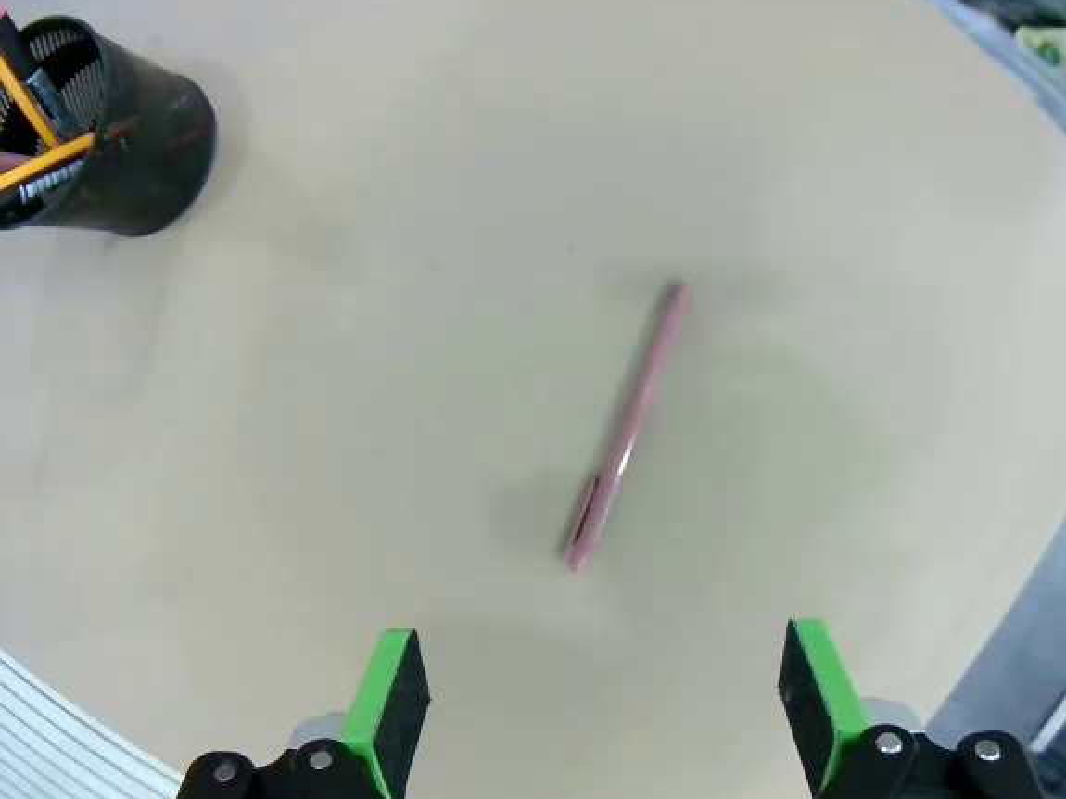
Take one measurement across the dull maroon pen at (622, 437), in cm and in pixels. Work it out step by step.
Actual size: about 13.9 cm
Endpoints: (571, 566), (684, 284)
Size in the image = sqrt((684 - 571)^2 + (566 - 284)^2) = 304 px
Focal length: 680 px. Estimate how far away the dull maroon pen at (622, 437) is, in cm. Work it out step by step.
Distance from the camera = focal length * actual size / size in the image = 680 * 13.9 / 304 = 31.1 cm
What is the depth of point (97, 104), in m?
0.213
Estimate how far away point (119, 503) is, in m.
0.289
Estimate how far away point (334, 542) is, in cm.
30.5
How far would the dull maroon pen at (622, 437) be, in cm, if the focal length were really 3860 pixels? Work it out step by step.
Distance from the camera = focal length * actual size / size in the image = 3860 * 13.9 / 304 = 176.5 cm
